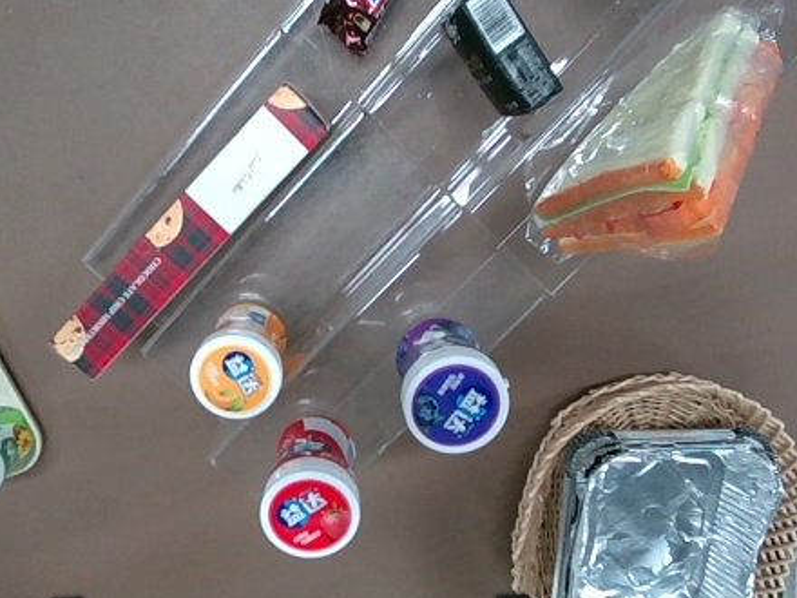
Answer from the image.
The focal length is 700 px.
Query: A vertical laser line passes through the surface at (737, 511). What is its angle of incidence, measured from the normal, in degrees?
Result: 50
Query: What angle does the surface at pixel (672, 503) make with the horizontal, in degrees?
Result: 3
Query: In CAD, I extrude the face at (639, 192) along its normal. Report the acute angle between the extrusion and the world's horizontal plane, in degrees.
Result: 23
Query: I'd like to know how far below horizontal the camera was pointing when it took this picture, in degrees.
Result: 76
